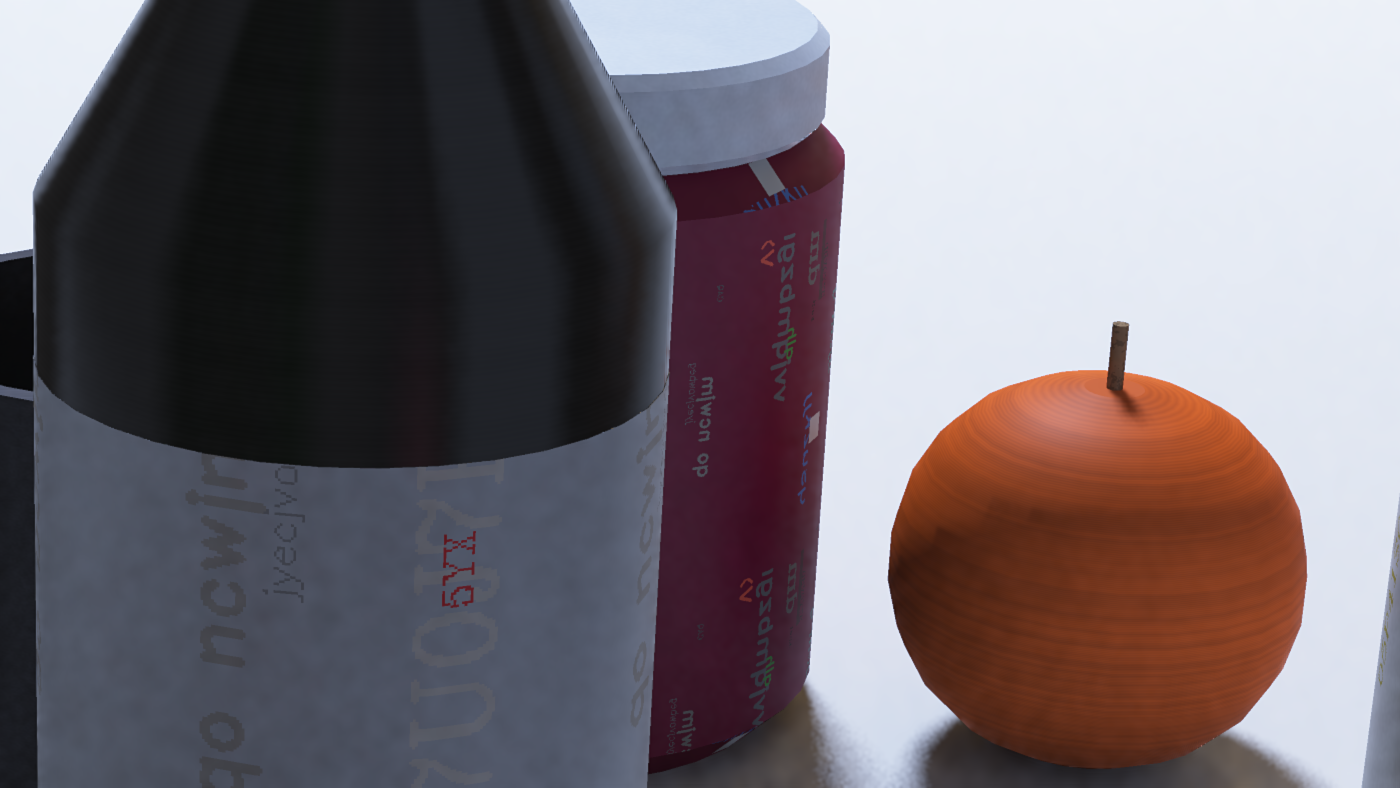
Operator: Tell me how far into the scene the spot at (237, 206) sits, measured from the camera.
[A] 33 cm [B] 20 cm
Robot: A
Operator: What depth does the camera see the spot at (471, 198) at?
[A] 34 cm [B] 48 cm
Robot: A
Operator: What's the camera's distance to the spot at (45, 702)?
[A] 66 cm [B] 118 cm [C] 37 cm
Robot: C
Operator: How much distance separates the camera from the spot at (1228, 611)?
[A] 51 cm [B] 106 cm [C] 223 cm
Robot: A
